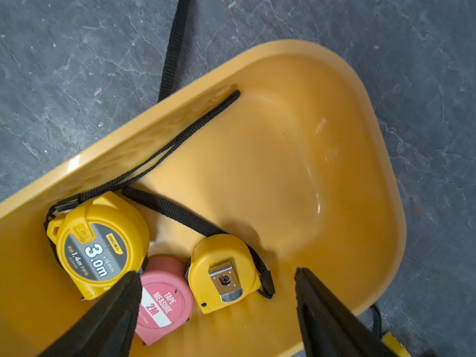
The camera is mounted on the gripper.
**Question:** What forward distance along the tool axis separates the fingertips from the pink tape measure, in centimetres? Just the number.
**Answer:** 4.0

**Question:** Compute the x-y correction (tool frame, no approach) needed to point the gripper at the pink tape measure. In centimetres, please. Just the number. Count right and down as positive.
**Answer:** [-4.0, 7.0]

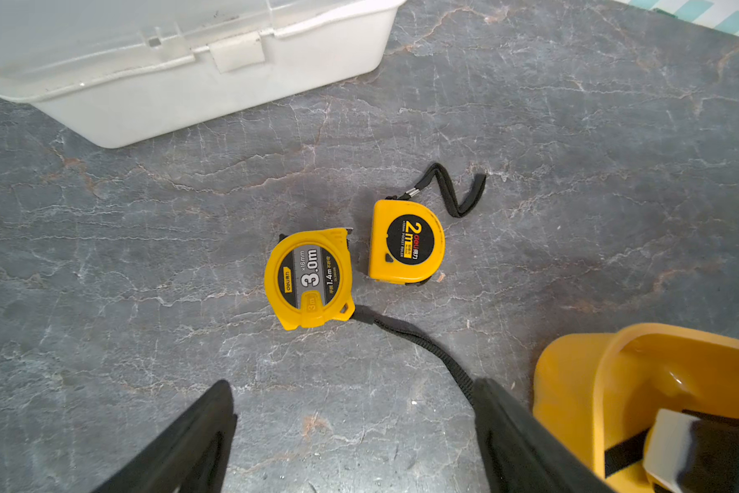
**Question:** What forward distance along the tool axis separates the fingertips from the rounded yellow plastic tape measure at 309,266, in centimetres? Just the number.
**Answer:** 9.4

**Question:** Compute the x-y correction (tool frame, no approach) needed to point the gripper at the storage box at 132,69. In centimetres, please. Just the number. Positive means right and down.
**Answer:** [-12.4, -9.8]

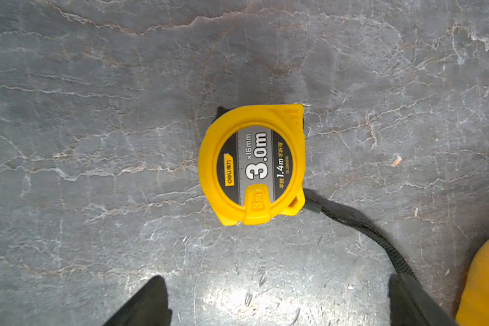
**Question:** What forward distance along the tool axis separates the fingertips from the glossy yellow tape measure, in centimetres? Just the number.
**Answer:** 6.0

**Question:** Compute the x-y correction (tool frame, no approach) needed to point the gripper at the glossy yellow tape measure. In centimetres, please. Just the number. Count right and down as positive.
**Answer:** [-1.2, -1.8]

